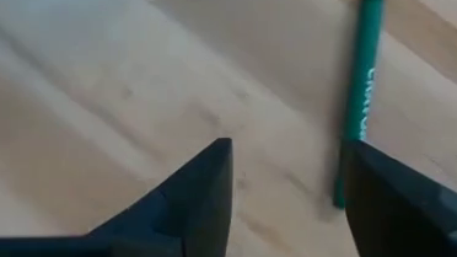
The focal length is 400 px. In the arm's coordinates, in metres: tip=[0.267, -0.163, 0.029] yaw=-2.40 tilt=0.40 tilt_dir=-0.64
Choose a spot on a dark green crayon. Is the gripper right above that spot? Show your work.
Dark green crayon: at (359, 97)
Spot straight below the gripper: (289, 138)
Offset right in the picture ≈ 0.025 m
Offset up in the picture ≈ 0.015 m
Picture right, in the arm's axes = (cos(yaw), sin(yaw)) = (cos(-2.40), sin(-2.40)) = (-0.737, -0.675)
Picture up, in the arm's axes = (-sin(yaw), cos(yaw)) = (0.675, -0.737)
Move = offset right × picture right + offset up × picture up = 0.025 × (-0.737, -0.675) + 0.015 × (0.675, -0.737) = (-0.008, -0.028) m
Target = tip + move = (0.267, -0.163) + (-0.008, -0.028) = (0.259, -0.191) m
Distance to move = √((-0.008)² + (-0.028)²) = 0.029 m
Lined up (within 0.02 m)? 0.029 ≥ 0.02, so no
